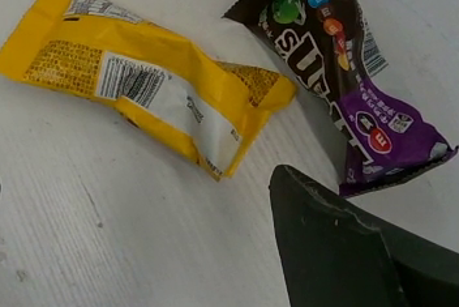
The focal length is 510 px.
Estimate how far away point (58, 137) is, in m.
0.265
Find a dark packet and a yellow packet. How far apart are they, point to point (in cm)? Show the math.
Dark packet: at (303, 8), depth ≈ 22.3 cm
Yellow packet: at (77, 43), depth ≈ 23.6 cm
Offset across the image ≈ 10.1 cm
Depth offset = 23.6 − 22.3 = 1.3 cm
Distance = √(offset across the image² + depth offset²) = √(10.1² + 1.3²) = 10.2 cm
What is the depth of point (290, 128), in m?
0.255
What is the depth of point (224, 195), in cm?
25.5
